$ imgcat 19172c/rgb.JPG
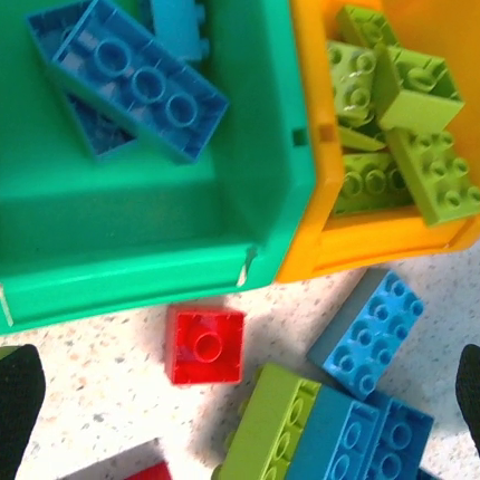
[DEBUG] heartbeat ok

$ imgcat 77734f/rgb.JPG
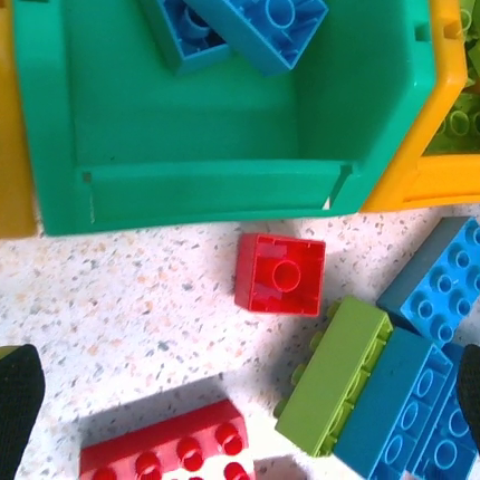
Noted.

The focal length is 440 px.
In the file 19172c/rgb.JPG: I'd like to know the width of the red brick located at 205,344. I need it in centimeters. About 3.4cm.
